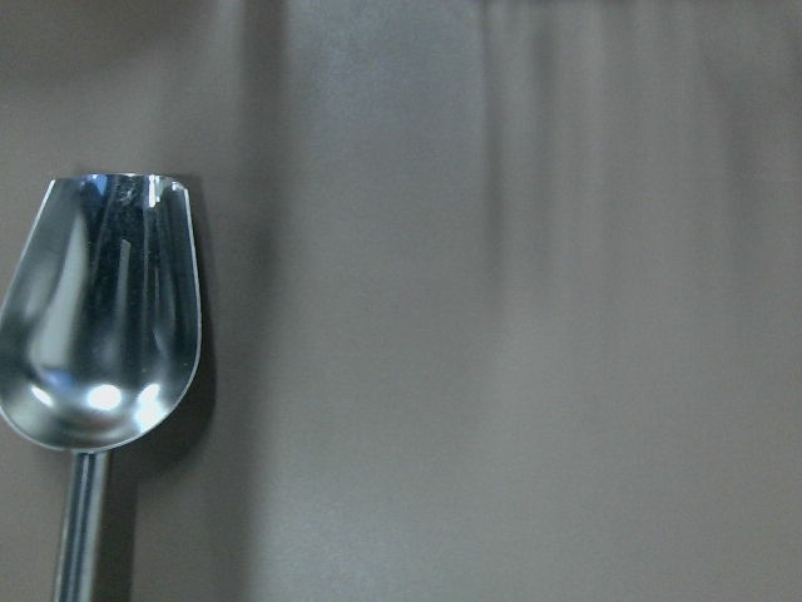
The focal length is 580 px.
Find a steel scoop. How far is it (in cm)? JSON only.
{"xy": [102, 310], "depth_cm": 29.0}
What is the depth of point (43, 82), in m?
0.321
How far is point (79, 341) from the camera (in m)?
0.285
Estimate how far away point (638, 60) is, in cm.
34.8
